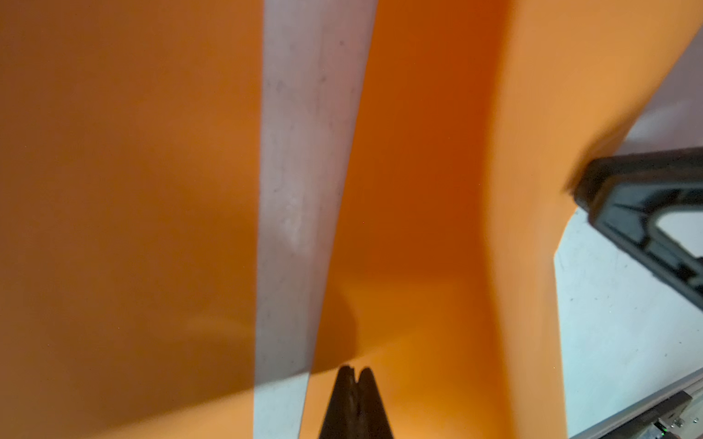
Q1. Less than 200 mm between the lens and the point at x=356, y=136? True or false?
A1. True.

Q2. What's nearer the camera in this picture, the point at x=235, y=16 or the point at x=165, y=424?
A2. The point at x=235, y=16.

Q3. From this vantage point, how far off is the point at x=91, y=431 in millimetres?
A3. 78 mm.

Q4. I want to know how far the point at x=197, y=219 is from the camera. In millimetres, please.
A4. 66 mm.

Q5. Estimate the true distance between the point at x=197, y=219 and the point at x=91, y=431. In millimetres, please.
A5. 60 mm.

